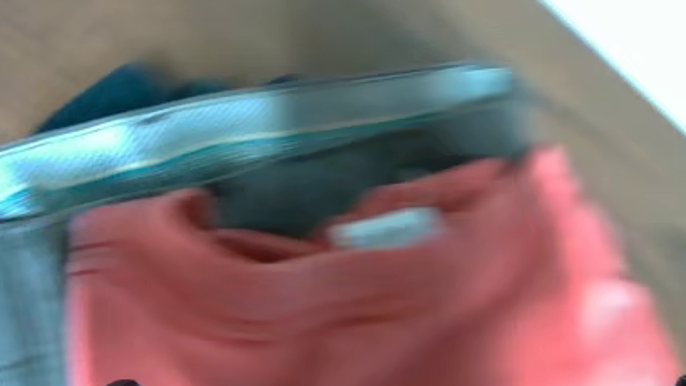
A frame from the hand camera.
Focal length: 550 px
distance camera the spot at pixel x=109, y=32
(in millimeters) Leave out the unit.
309
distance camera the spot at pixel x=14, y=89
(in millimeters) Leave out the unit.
289
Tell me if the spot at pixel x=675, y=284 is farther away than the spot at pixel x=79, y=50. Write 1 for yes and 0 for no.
1
